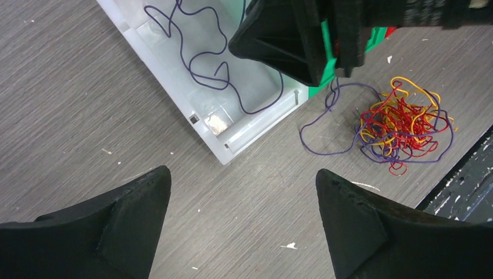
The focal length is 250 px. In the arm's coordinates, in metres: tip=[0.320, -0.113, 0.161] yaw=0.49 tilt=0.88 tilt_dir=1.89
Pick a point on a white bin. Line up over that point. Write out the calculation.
White bin: at (230, 129)
Spot straight below the gripper: (223, 157)
Gap right in the image ≈ 0.010 m
Gap up in the image ≈ 0.029 m
Image right, in the arm's axes = (cos(yaw), sin(yaw)) = (cos(0.49), sin(0.49)) = (0.882, 0.471)
Image up, in the arm's axes = (-sin(yaw), cos(yaw)) = (-0.471, 0.882)
Move = gap right * image right + gap up * image up = 0.010 * (0.882, 0.471) + 0.029 * (-0.471, 0.882) = (-0.005, 0.030) m
Target = tip + move = (0.320, -0.113) + (-0.005, 0.030) = (0.315, -0.083) m
Length of the move = sqrt((-0.005)^2 + 0.030^2) = 0.030 m
Lined up before moving (within 0.02 m)? 0.030 >= 0.02, so no
